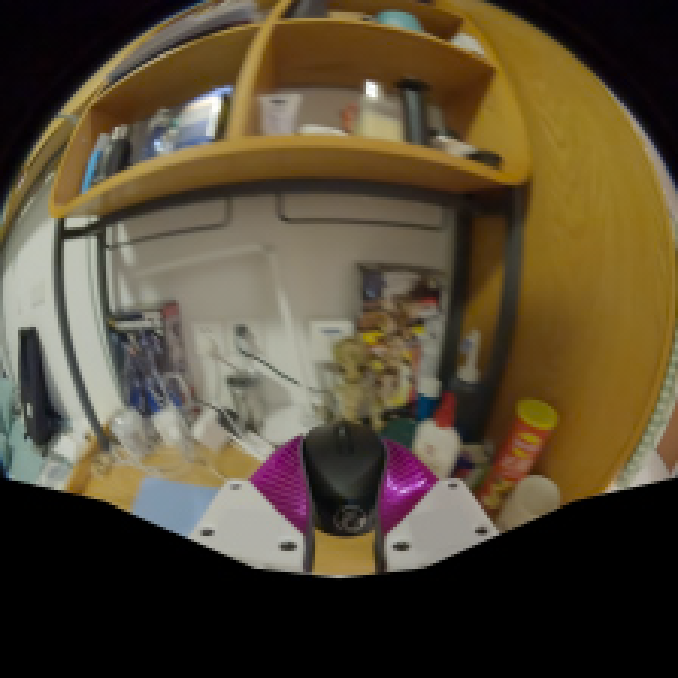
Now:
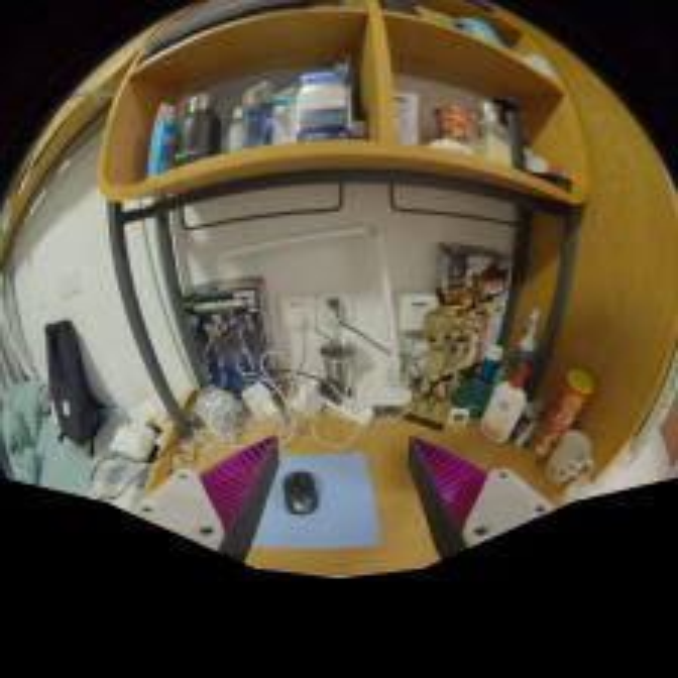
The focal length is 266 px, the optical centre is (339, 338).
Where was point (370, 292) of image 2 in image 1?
[281, 318]
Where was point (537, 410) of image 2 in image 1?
[487, 452]
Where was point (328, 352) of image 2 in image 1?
[235, 383]
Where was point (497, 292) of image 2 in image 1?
[429, 314]
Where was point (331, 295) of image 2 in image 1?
[237, 321]
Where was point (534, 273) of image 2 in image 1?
[477, 290]
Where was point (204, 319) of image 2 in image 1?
[121, 337]
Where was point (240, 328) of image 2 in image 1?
[150, 349]
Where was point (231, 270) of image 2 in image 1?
[150, 292]
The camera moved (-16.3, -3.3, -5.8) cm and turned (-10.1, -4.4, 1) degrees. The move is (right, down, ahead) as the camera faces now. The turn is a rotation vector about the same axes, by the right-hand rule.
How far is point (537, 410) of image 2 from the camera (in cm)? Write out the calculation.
Match in image 1: (487, 452)
Lens distortion: too large to triangulate
Depth by eye ≈ 52.9 cm
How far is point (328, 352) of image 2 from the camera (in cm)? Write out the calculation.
Match in image 1: (235, 383)
Lens distortion: too large to triangulate
Depth by eye ≈ 62.7 cm
